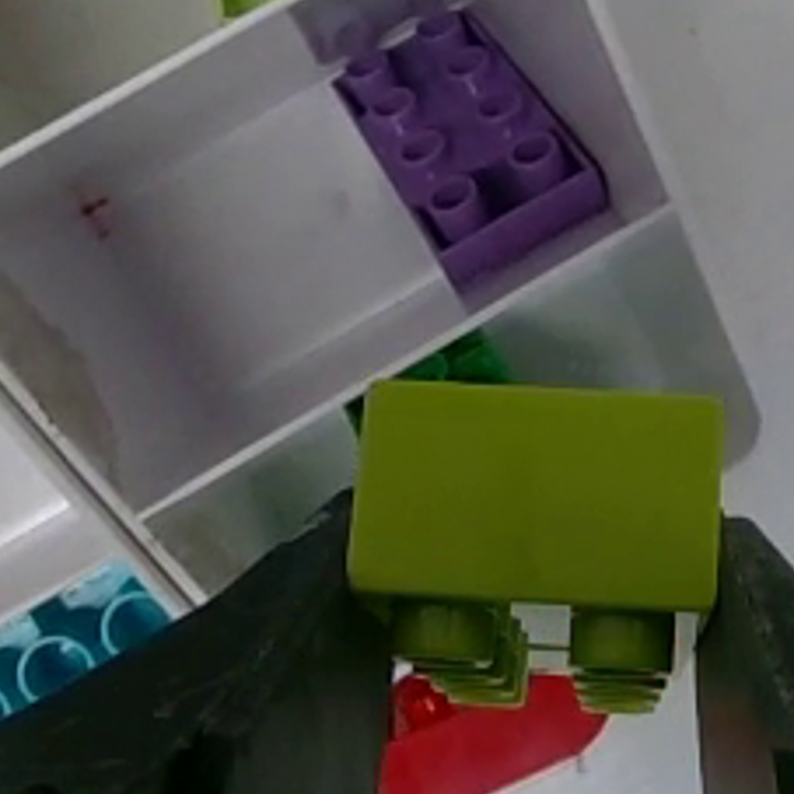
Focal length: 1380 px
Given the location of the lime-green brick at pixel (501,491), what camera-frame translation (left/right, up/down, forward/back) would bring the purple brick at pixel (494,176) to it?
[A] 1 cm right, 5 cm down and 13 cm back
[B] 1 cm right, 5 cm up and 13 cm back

A

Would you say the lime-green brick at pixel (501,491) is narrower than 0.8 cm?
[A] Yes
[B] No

B

